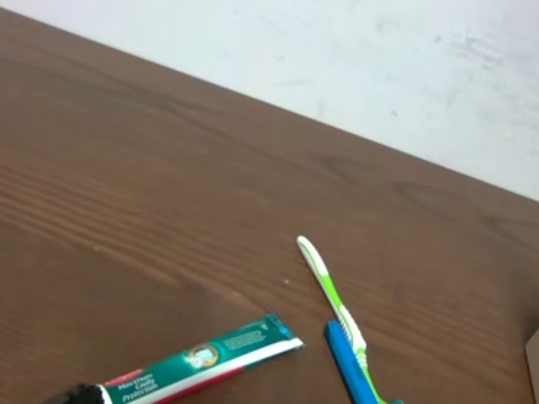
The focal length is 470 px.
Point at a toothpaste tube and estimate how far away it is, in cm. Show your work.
Pixel: (153, 385)
Edge pixels: (191, 348), (207, 385)
Size in the image = √((207 − 191)² + (385 − 348)²) = 40 px
Physical size ≈ 2.1 cm
Depth = focal length × physical size ÷ size in the image = 470 × 2.1 ÷ 40 = 24.7 cm
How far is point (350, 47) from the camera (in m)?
0.547
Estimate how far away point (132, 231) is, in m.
0.345
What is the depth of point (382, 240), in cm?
43.7
